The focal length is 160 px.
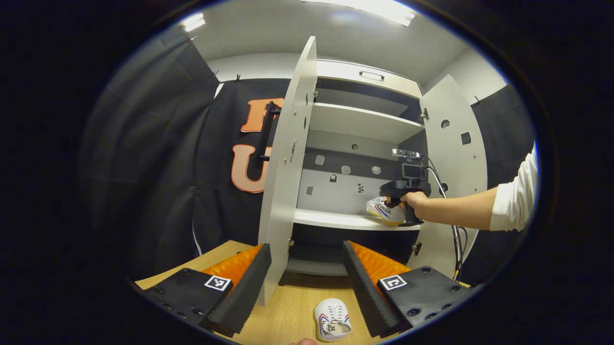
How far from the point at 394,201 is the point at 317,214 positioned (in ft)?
0.889

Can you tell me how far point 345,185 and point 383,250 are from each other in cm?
39.9

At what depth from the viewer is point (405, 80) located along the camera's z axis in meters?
0.493

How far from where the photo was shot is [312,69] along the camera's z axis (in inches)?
13.51

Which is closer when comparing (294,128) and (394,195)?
(294,128)

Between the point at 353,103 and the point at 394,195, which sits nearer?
the point at 394,195

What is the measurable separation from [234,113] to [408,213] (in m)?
1.205

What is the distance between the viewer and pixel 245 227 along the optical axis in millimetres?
887

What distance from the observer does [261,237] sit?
0.184 m

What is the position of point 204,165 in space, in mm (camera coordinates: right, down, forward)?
(-679, -70, 865)

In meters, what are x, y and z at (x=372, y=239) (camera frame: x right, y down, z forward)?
(0.329, 0.364, 0.650)

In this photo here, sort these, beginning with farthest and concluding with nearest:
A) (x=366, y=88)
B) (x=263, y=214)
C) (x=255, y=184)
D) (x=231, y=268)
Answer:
(x=255, y=184)
(x=366, y=88)
(x=263, y=214)
(x=231, y=268)

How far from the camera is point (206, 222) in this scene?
80.6cm

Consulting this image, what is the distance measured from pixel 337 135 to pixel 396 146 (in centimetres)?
31.2

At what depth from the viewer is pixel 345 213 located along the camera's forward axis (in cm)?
66.2

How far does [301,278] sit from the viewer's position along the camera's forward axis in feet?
1.546

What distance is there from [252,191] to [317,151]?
18.79 inches

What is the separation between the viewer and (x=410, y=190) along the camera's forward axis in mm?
336

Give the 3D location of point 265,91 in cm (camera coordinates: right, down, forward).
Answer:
(-31.7, -74.1, 100.5)

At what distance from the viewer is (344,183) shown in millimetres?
668

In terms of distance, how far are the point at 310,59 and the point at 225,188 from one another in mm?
915

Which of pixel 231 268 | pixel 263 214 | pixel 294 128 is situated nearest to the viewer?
pixel 231 268

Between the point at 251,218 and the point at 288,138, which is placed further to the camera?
the point at 251,218
